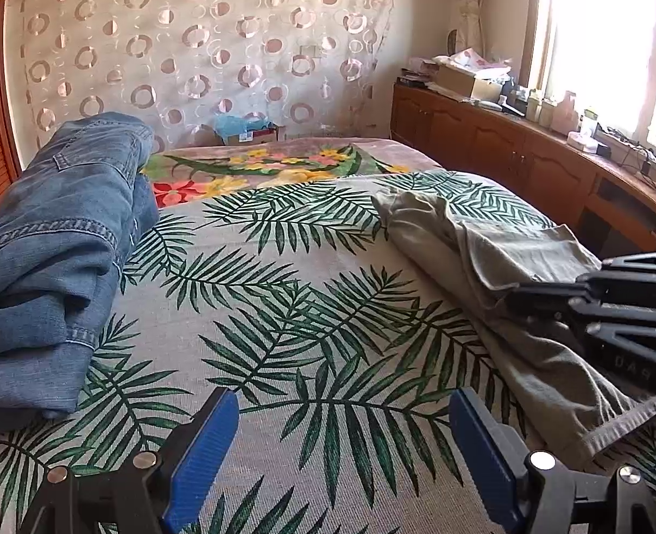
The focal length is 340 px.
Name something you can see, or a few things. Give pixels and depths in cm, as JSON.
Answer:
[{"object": "floral blanket", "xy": [265, 166], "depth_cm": 113.6}, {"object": "cluttered wooden cabinet", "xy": [515, 144], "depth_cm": 128.5}, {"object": "bed cover", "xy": [297, 291], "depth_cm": 23.6}]

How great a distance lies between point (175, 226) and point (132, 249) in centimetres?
5.4

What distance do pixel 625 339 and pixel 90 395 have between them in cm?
30.0

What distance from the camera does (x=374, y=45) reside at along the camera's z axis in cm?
175.5

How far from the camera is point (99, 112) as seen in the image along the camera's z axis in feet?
4.724

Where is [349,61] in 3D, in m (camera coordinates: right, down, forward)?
(0.114, -1.261, 1.772)

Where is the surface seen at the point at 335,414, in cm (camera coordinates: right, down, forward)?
(0.4, 7.5, 16.0)

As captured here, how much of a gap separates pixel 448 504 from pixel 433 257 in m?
0.174

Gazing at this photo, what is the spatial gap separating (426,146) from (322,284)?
186.2 centimetres

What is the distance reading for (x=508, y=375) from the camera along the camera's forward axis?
17.1 cm

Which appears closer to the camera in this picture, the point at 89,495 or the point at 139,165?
the point at 89,495

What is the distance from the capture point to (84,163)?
203 mm

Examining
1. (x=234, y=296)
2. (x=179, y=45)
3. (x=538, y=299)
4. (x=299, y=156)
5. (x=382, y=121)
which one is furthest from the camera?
(x=382, y=121)

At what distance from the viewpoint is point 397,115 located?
6.691 feet

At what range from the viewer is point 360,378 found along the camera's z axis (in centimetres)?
17.9

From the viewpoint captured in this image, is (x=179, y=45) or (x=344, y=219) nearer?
(x=344, y=219)

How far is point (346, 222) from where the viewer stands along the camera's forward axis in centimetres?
31.5

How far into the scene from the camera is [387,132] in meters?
2.134
